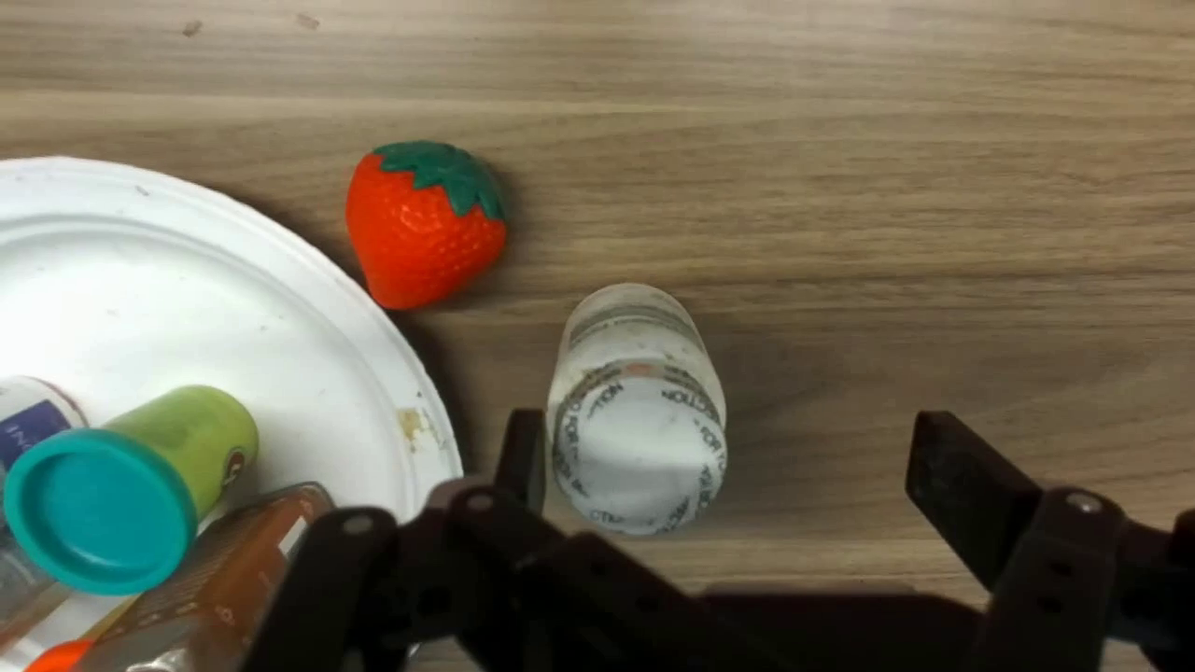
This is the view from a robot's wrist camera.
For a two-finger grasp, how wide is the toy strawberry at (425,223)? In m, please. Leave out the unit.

0.044

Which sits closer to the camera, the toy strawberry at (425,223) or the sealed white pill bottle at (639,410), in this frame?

sealed white pill bottle

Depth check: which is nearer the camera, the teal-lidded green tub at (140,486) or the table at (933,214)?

teal-lidded green tub

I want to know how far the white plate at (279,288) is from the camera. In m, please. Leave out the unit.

0.214

